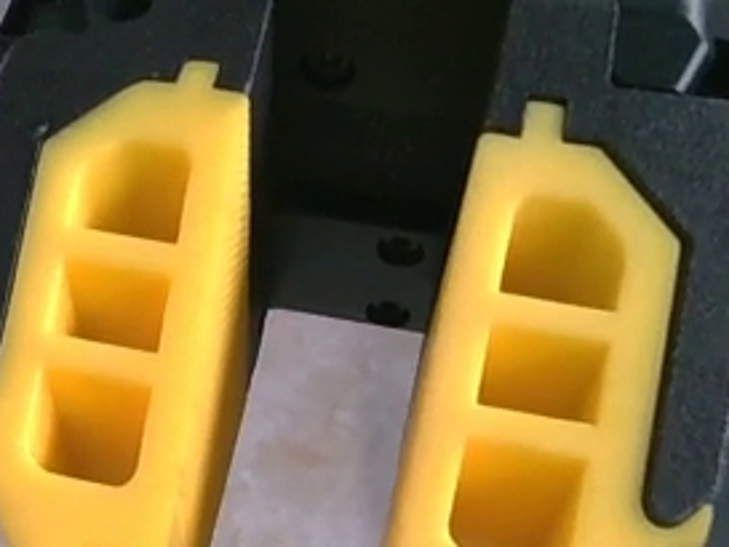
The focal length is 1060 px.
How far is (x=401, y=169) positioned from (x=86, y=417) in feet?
0.190

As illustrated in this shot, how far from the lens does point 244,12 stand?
11.8 cm

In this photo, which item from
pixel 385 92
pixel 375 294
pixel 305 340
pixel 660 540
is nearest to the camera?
pixel 660 540

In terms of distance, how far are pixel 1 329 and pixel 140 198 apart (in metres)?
0.021

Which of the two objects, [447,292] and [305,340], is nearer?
[447,292]

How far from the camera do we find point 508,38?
11.4 centimetres

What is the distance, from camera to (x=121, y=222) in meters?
0.113

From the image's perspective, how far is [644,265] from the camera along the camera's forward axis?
0.345ft

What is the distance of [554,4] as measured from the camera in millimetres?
116

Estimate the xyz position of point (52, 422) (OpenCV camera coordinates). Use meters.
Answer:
(-0.032, 0.015, 0.104)

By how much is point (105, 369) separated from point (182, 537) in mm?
18

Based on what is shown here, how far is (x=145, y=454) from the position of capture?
0.319 ft

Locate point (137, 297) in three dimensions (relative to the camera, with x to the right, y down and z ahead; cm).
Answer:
(-2.3, 0.2, 10.5)

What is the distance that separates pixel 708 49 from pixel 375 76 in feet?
0.122

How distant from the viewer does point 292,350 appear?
0.754 meters

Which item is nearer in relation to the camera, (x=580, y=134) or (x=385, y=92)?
(x=580, y=134)

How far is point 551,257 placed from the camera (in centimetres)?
11.2

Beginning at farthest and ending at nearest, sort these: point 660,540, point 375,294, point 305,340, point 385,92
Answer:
1. point 305,340
2. point 375,294
3. point 385,92
4. point 660,540

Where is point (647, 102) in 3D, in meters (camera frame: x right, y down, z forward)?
(0.027, -0.017, 0.111)

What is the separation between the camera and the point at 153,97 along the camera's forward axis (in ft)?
0.362

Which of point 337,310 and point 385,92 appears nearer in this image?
point 385,92

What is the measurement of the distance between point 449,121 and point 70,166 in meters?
0.050
